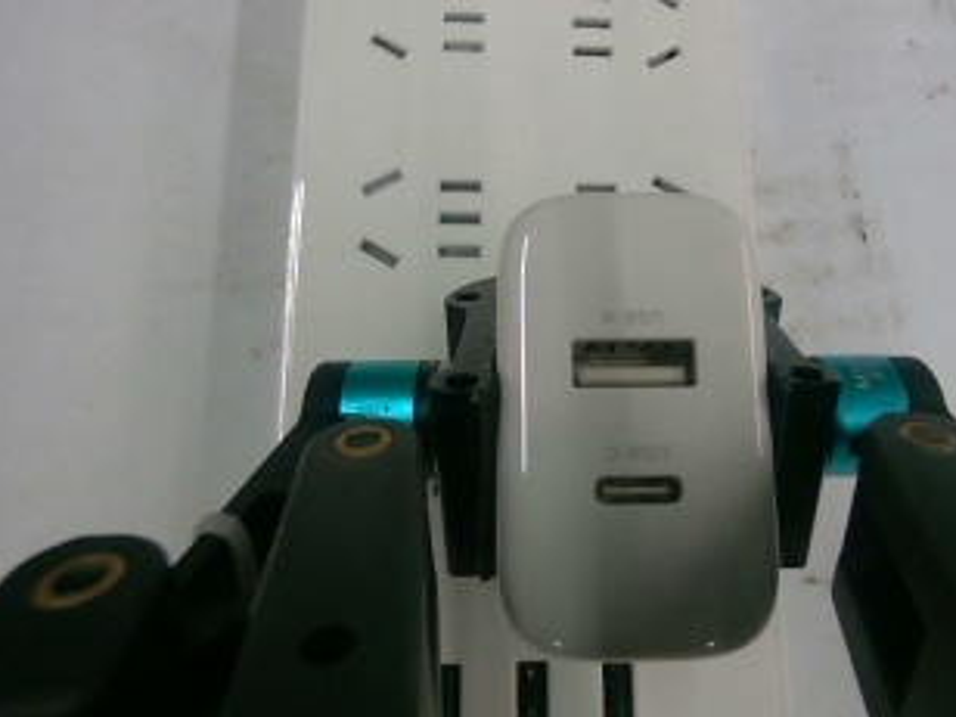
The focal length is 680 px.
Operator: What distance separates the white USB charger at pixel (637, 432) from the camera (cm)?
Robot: I'd estimate 8.5 cm.
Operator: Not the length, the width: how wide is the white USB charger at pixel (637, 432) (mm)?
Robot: Just about 34 mm.
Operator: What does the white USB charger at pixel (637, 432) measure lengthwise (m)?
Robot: It's 0.060 m long.
